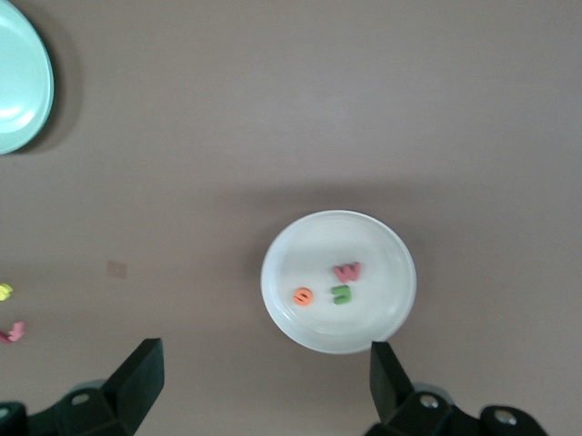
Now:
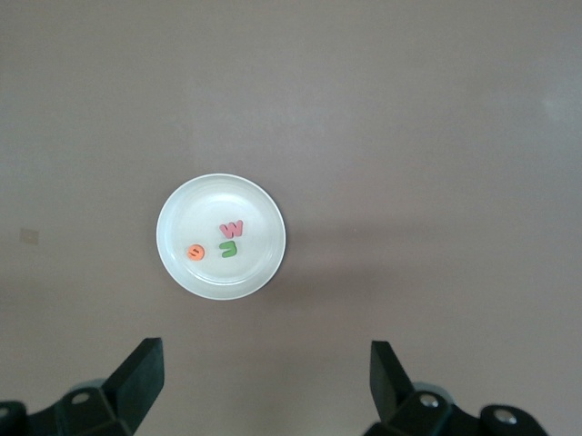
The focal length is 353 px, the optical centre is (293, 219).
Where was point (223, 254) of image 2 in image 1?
[334, 300]
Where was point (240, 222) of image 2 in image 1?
[357, 265]
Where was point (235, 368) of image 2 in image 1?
[338, 424]
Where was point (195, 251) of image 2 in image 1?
[303, 295]
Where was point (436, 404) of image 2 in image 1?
on the gripper
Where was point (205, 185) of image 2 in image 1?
[319, 221]
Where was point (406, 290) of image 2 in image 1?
[556, 352]
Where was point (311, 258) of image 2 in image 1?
[439, 309]
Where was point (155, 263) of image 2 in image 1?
[255, 305]
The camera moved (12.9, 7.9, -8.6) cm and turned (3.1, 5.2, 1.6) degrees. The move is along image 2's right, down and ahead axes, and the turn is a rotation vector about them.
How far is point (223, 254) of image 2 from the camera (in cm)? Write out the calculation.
Match in image 1: (334, 300)
Lens distortion: small
With the camera's turn undone = (334, 300) rotated by (-3.1, -5.2, -1.6) degrees = (305, 319)
Disparity in x = 305 − 223 = 82 px
Pixels from centre = 305 − 293 = 12 px
Depth = (focal length × move right − pixels from centre × move ahead) / disparity = (353 × 12.9 − 12 × (-8.6)) / 82 = (4553.7 − (-103.2)) / 82 = 4656.9 / 82 = 56.8 cm
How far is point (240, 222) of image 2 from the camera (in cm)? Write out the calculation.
Match in image 1: (357, 265)
Lens distortion: small
With the camera's turn undone = (357, 265) rotated by (-3.1, -5.2, -1.6) degrees = (326, 283)
Disparity in x = 326 − 240 = 86 px
Pixels from centre = 326 − 293 = 33 px
Depth = (focal length × move right − pixels from centre × move ahead) / disparity = (353 × 12.9 − 33 × (-8.6)) / 86 = (4553.7 − (-283.8)) / 86 = 4837.5 / 86 = 56.2 cm
